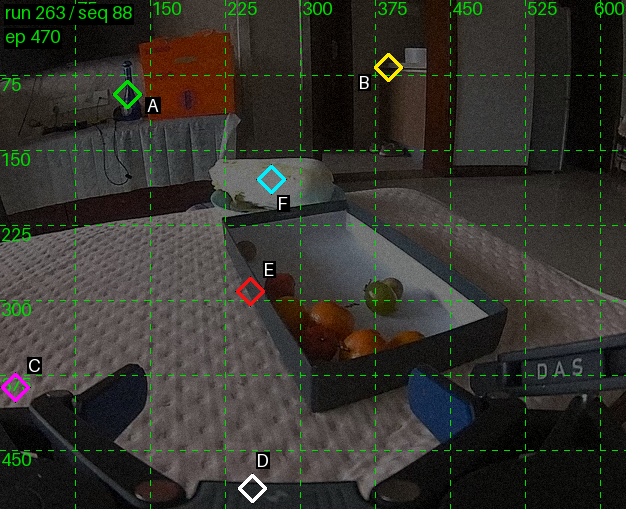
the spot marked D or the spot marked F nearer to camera The spot marked D
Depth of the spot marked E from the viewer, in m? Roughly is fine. ~0.4 m
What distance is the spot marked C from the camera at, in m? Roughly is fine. ~0.3 m
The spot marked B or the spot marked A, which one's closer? The spot marked A
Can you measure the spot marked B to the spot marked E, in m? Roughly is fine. ~3.5 m
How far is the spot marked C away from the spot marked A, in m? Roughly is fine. ~1.9 m
